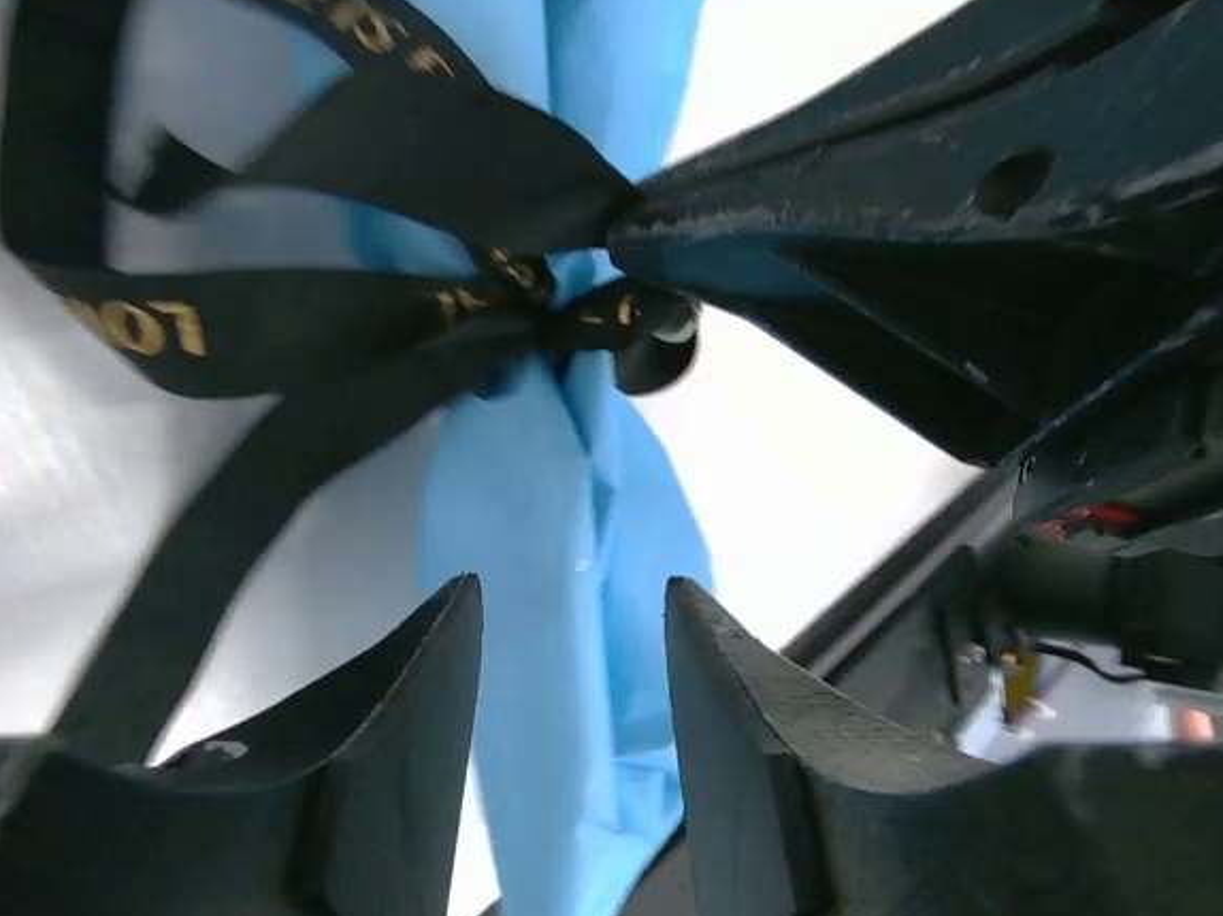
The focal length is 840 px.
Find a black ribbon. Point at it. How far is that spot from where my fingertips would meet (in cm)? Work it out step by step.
Where the fingertips would meet: at (570, 595), depth: about 14.9 cm
Black ribbon: at (412, 135), depth: about 14.0 cm
Forward = object depth - fingertip depth = 14.0 - 14.9 = -0.9 cm
Right of the fingertips: about -2.6 cm
Down from the fingertips: about -7.8 cm
Distance = sqrt(forward^2 + right^2 + down^2) = sqrt((-0.9)^2 + (-2.6)^2 + (-7.8)^2) = 8.3 cm
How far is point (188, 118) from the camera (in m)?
0.202
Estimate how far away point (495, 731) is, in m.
0.188
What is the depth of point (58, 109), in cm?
18.3
